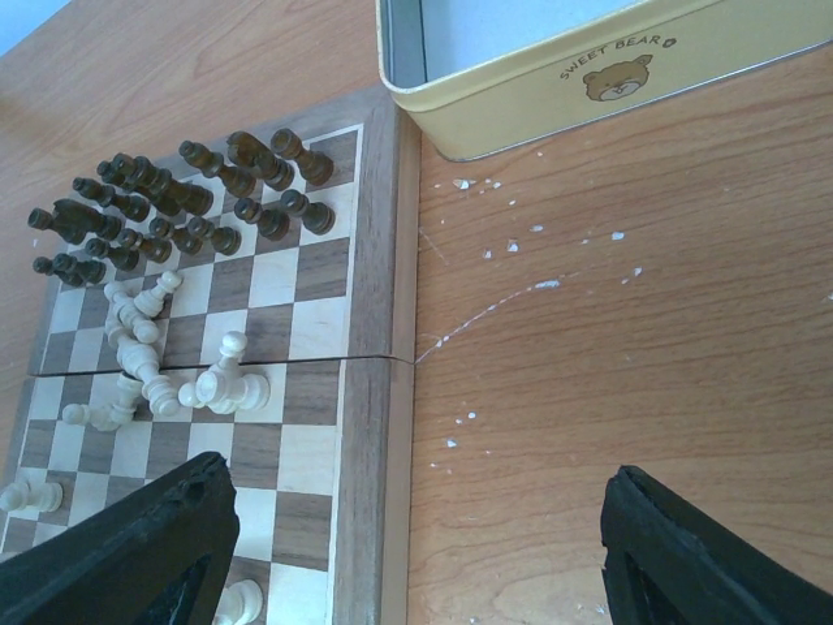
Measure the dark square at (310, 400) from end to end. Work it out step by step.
Actual size ~ 2.8 cm
Edge pixels: (309, 425), (312, 362)
Size in the image = sqrt((312 - 309)**2 + (425 - 362)**2) = 63 px
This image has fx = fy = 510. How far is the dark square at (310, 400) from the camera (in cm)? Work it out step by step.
Distance = focal length * actual size / size in the image = 510 * 2.8 / 63 = 22.7 cm
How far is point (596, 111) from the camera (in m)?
0.222
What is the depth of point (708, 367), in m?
0.184
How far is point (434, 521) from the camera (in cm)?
21.7
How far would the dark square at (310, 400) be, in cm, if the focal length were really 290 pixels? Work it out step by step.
Distance = focal length * actual size / size in the image = 290 * 2.8 / 63 = 12.9 cm
